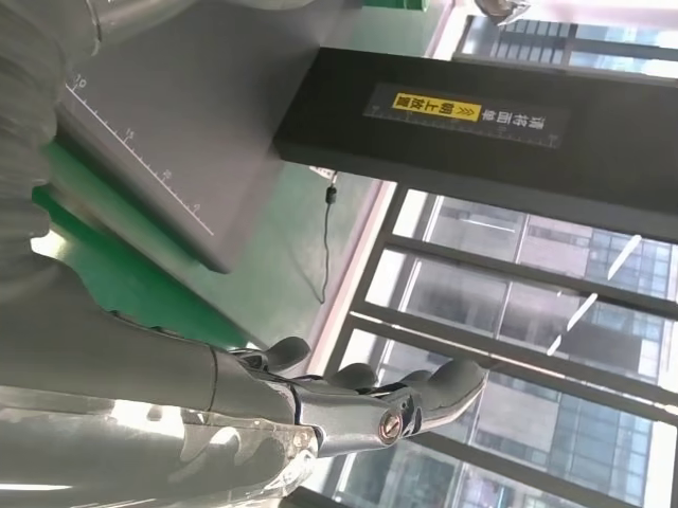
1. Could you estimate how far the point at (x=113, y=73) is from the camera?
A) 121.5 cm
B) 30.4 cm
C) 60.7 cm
B
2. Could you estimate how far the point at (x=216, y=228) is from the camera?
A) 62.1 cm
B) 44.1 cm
B
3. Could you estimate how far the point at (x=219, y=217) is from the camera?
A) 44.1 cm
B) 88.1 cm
A
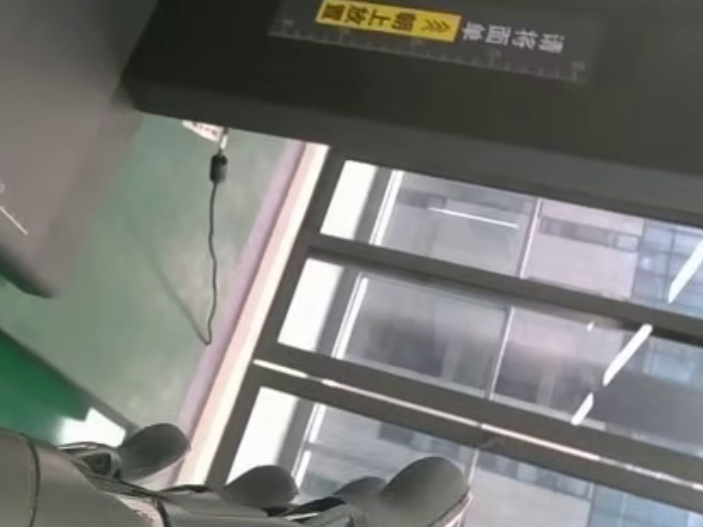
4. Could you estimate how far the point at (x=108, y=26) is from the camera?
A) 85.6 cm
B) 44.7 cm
B
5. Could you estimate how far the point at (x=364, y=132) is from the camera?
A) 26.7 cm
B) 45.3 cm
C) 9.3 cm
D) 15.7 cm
B
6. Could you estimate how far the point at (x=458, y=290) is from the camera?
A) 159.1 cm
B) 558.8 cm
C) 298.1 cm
C
